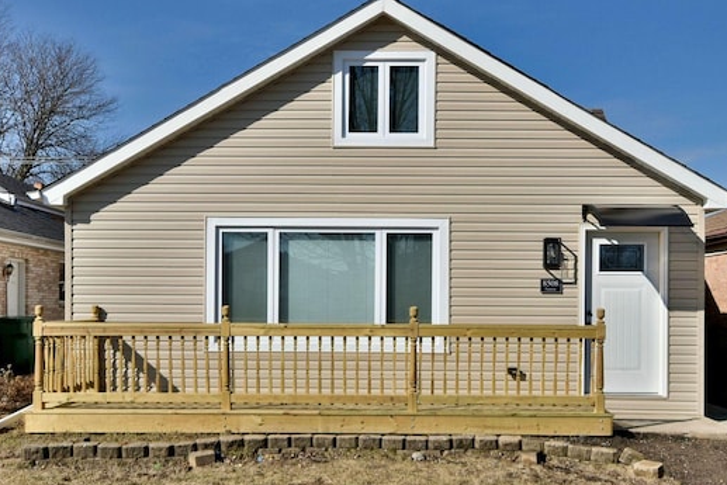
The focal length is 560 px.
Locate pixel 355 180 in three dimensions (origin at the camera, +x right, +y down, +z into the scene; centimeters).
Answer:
(-10, -75, 674)

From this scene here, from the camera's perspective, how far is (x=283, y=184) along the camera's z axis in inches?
266

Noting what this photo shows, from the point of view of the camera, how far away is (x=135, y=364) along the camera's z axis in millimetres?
6473

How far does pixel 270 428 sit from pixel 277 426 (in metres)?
0.07

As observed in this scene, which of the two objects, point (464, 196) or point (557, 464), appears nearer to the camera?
point (557, 464)

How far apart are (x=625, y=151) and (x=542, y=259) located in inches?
62.7

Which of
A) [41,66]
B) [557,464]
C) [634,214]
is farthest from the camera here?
[41,66]

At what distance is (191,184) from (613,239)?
515 cm

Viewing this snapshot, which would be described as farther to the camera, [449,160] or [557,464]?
[449,160]

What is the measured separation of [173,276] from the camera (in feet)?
22.4

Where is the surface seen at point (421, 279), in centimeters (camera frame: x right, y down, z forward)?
(70, 44, 668)

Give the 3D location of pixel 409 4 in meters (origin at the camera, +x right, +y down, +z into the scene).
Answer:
(0.56, -2.84, 6.55)

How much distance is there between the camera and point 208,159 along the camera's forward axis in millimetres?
6810

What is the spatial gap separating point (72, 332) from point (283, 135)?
317 cm

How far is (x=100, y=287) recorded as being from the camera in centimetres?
685

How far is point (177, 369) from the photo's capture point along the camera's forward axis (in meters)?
6.74

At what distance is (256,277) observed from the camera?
675 centimetres

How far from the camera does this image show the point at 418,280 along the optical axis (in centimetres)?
668

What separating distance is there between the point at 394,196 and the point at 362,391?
2370mm

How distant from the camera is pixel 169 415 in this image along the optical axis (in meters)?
5.92

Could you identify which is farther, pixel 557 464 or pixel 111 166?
pixel 111 166

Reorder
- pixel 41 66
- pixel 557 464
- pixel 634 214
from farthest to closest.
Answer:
pixel 41 66 → pixel 634 214 → pixel 557 464

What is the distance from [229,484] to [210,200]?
3327 mm
